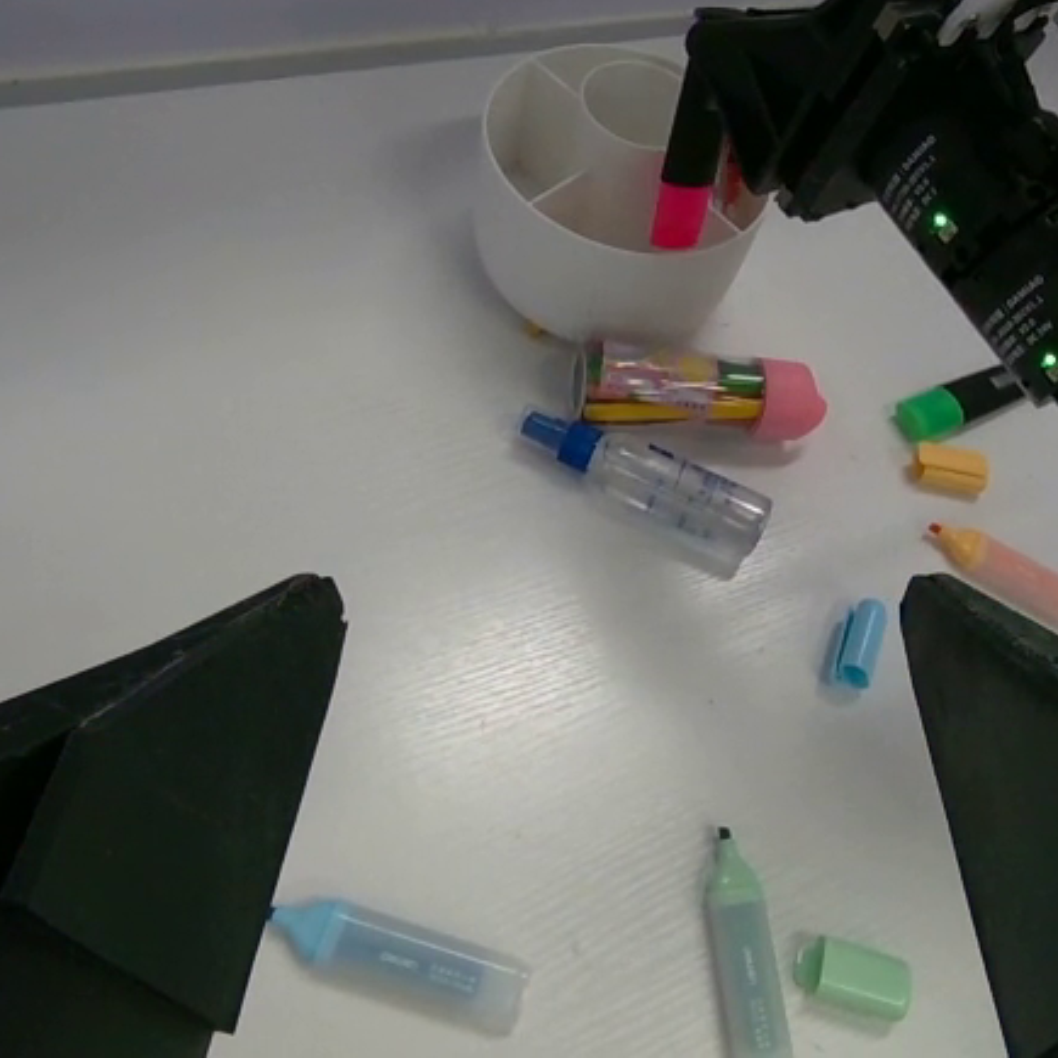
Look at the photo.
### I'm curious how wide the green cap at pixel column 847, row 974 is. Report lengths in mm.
24 millimeters.

